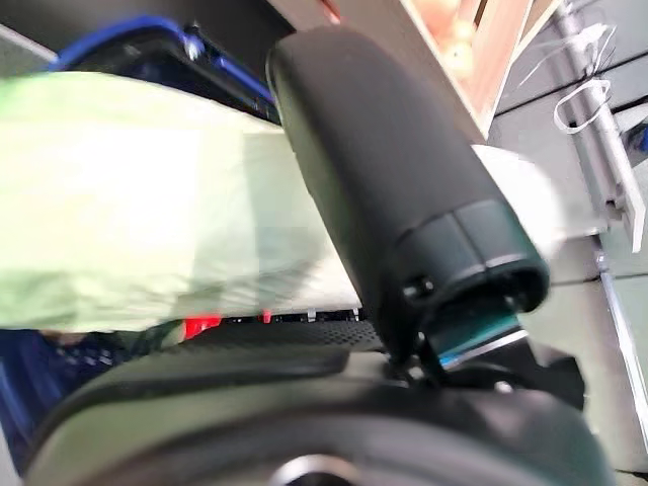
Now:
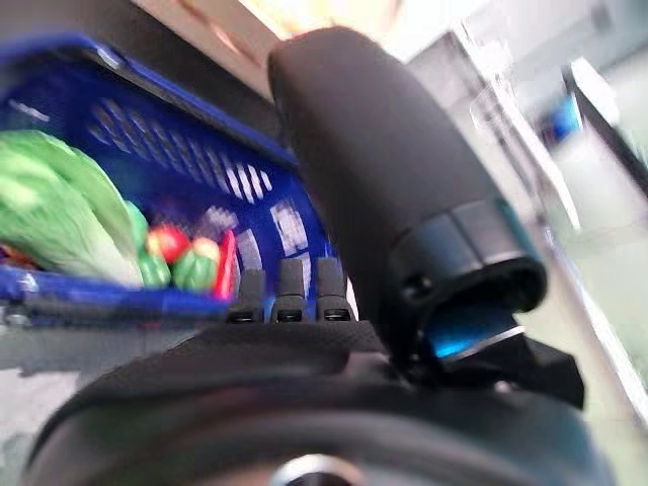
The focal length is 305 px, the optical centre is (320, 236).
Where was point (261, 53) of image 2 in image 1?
hidden
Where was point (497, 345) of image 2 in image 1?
on the gripper
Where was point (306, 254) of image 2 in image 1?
hidden
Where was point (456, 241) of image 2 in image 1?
on the gripper
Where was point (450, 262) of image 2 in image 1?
on the gripper
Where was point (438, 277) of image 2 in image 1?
on the gripper
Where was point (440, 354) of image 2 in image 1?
on the gripper
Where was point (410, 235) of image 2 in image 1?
on the gripper
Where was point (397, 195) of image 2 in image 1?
on the gripper
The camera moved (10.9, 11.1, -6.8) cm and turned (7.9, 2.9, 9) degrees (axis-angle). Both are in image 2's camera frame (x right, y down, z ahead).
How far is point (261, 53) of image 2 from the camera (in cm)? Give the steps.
Match in image 1: hidden, so can't triangulate
Depth by eye ~ 41.3 cm
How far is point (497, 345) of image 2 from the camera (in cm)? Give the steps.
Match in image 1: it moves with the camera, so can't triangulate
Depth by eye ~ 5.0 cm
